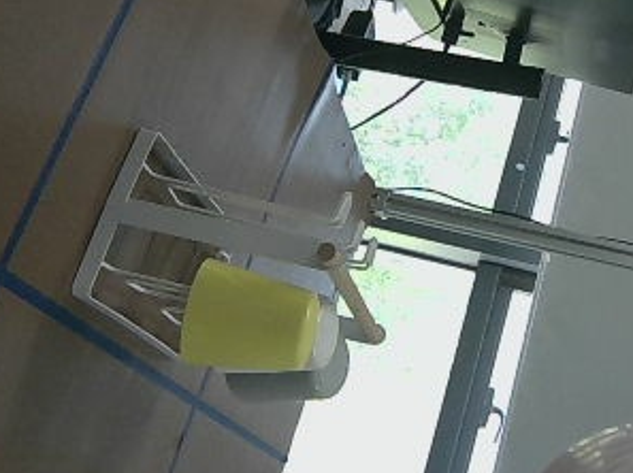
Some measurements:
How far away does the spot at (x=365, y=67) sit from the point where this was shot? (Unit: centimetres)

125.4

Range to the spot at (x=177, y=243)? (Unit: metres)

0.871

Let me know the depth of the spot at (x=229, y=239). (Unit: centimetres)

71.0

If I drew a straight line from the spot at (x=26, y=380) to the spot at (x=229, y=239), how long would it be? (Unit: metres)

0.160

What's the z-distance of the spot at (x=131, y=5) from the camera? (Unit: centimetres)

69.9

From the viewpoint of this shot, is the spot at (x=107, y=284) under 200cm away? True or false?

true

